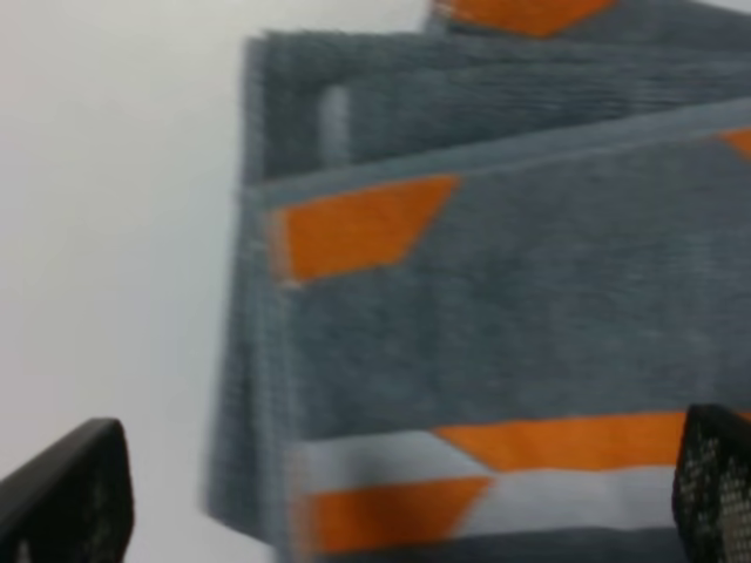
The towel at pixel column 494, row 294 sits 9.1 cm from the gripper's fingertips.
